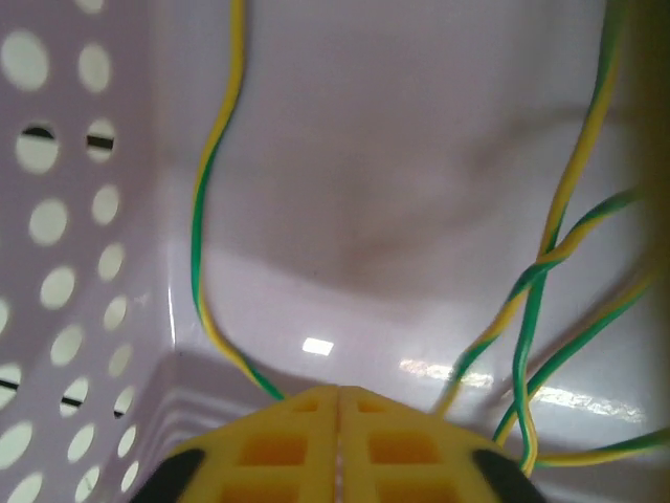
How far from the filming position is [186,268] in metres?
0.122

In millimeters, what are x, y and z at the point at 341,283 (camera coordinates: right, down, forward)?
(2, 8, 114)

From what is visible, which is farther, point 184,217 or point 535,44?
point 184,217

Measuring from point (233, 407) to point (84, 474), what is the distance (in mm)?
45

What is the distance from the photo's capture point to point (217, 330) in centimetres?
12.9

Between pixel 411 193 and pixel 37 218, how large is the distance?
0.082 m

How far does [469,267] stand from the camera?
0.105 meters

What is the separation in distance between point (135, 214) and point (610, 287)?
123mm

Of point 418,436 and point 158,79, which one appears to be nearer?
point 418,436

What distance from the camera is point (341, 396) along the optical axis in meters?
0.083

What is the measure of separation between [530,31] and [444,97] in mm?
21

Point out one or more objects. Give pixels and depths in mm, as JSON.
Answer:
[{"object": "lilac basket", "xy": [63, 263], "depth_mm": 91}]

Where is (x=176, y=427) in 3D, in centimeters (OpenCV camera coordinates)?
(-5.7, 6.3, 15.1)

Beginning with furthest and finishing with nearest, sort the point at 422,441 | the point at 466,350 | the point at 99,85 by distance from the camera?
the point at 466,350, the point at 99,85, the point at 422,441

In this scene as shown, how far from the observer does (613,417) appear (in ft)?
0.373

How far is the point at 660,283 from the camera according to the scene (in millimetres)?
97

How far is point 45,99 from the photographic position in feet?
0.262

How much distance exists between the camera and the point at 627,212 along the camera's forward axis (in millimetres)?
93
